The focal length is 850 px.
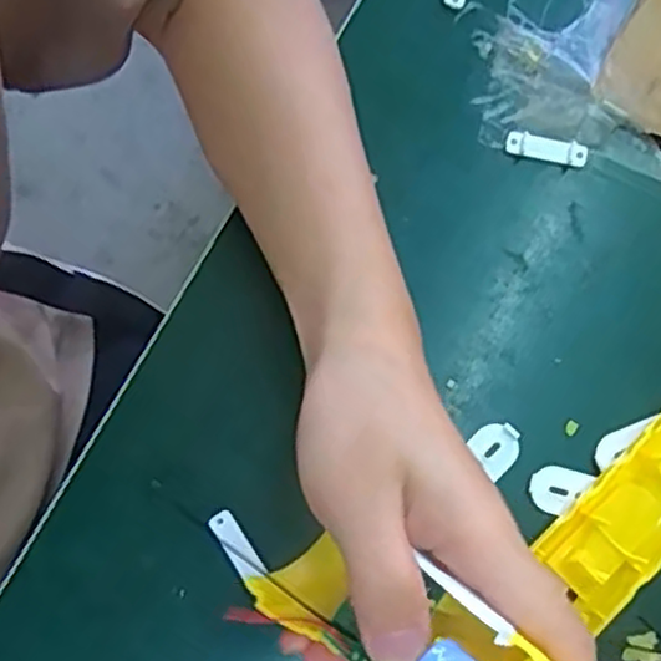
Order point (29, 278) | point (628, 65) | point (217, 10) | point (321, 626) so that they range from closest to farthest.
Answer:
point (321, 626) → point (217, 10) → point (628, 65) → point (29, 278)

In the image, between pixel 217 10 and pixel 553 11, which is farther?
pixel 553 11

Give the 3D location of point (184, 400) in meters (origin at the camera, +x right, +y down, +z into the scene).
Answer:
(-0.061, 0.030, 0.358)

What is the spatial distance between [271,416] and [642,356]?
0.163 m

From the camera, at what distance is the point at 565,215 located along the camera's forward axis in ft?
1.264

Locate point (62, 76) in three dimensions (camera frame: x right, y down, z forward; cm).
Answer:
(-11.3, -10.6, 37.7)

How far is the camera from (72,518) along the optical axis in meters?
0.350

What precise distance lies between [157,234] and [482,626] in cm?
99.7

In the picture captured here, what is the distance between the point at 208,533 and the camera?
1.124 feet

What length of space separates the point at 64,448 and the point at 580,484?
0.264m

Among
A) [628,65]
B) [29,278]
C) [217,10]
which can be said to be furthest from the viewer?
[29,278]

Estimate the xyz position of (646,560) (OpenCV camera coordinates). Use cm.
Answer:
(12.8, 9.3, 32.8)

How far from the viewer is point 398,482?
23.4cm

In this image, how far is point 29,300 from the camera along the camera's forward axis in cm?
46.2

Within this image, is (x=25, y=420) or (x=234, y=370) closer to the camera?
(x=234, y=370)

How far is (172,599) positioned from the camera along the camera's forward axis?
336 millimetres

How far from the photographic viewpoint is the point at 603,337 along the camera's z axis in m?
0.367

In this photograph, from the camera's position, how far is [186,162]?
3.856ft

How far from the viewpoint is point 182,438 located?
1.163 ft

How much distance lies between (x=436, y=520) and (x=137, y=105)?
41.00 inches

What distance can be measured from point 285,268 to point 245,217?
4.8 cm

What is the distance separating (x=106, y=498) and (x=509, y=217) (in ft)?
0.700

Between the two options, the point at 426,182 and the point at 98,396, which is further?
the point at 98,396
